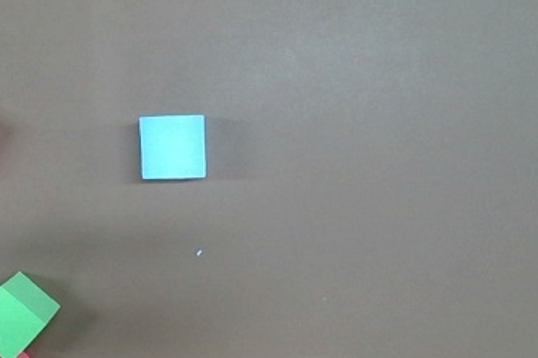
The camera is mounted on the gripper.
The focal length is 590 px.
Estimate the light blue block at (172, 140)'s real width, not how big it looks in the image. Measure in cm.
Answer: 6.0
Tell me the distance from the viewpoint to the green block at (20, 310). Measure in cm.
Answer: 58.8
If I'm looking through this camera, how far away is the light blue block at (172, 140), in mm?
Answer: 553
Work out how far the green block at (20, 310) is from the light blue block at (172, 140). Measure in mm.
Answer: 227
